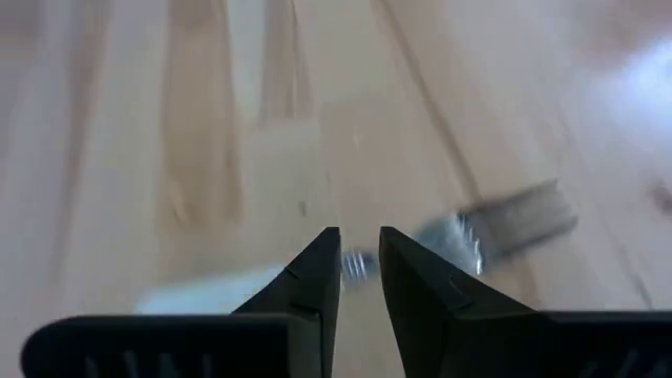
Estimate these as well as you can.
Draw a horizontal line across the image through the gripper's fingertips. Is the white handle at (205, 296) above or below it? below
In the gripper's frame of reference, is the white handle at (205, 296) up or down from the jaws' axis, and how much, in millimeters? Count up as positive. -36
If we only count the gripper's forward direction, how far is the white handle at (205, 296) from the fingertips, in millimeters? 19
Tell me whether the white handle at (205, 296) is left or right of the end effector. left
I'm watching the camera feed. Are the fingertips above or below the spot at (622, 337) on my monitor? above
